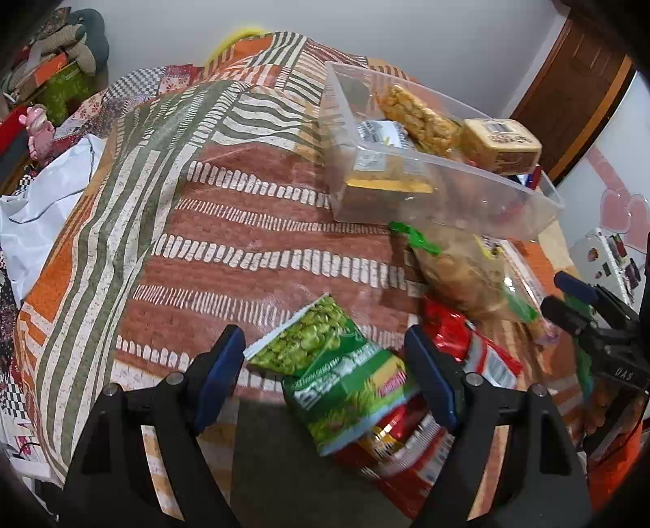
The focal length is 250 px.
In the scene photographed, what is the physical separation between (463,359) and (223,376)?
11.1cm

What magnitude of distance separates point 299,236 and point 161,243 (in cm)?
9.9

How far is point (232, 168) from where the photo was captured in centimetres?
17.8

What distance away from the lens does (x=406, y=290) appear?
155mm

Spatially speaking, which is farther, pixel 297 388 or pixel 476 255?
pixel 476 255

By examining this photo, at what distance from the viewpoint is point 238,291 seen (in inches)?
5.28

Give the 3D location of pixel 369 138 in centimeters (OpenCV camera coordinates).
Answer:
(3.2, -9.0, 16.2)

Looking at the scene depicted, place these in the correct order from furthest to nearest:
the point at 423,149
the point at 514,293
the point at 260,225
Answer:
the point at 423,149, the point at 260,225, the point at 514,293

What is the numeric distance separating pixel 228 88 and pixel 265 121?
0.070m

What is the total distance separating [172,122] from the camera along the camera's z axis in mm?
183

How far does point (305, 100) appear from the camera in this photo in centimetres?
38.7

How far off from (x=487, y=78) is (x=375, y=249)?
2.130 m

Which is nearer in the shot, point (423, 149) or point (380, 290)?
point (380, 290)

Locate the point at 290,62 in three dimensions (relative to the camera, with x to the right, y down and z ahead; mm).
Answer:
(-72, -408, 384)

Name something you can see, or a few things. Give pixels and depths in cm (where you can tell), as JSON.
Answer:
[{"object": "clear plastic bin", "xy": [447, 191]}, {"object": "red bag", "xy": [484, 358], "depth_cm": 10.7}, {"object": "brown door", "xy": [569, 81]}, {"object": "green pea-snack bag", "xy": [341, 374], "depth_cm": 9.3}, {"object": "bedspread", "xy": [203, 228], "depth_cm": 15.9}]

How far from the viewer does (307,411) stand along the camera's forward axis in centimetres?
9.2

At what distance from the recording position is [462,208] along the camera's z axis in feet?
0.570

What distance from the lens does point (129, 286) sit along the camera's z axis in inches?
5.00
